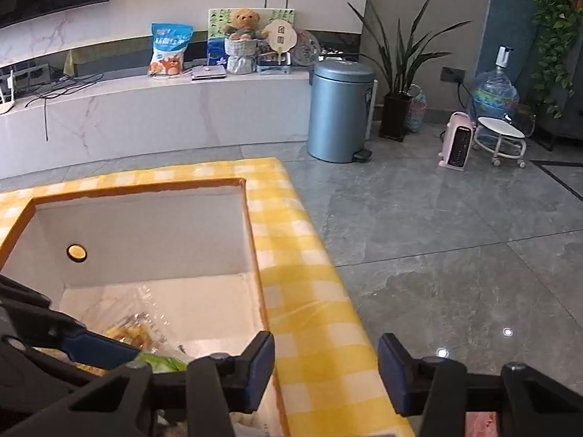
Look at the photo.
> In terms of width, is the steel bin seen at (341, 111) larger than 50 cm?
no
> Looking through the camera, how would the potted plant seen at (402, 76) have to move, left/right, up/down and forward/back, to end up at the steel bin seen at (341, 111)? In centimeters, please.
30.4 to the left, 29.1 down, 24.3 back
